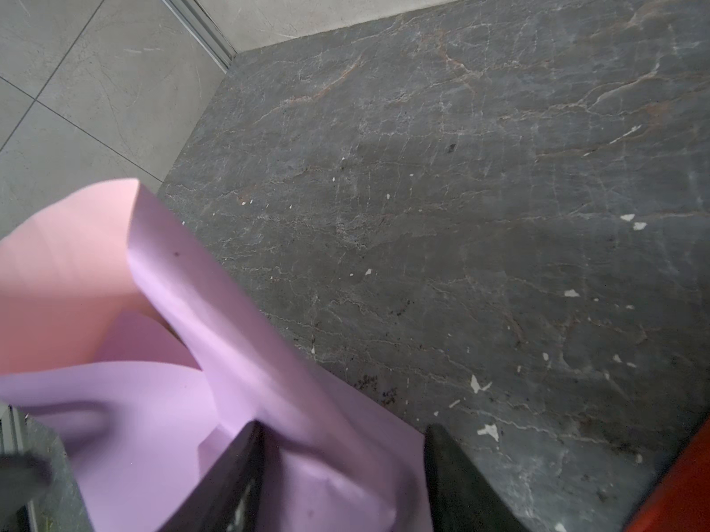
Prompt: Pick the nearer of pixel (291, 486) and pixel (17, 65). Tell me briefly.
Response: Pixel (291, 486), I think.

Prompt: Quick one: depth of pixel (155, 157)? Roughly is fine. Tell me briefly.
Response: Looks like 59 cm.

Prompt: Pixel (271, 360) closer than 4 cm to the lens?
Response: No

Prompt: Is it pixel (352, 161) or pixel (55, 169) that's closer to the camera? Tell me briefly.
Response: Pixel (352, 161), it seems.

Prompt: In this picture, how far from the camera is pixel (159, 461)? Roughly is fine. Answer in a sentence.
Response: I'd estimate 11 cm.

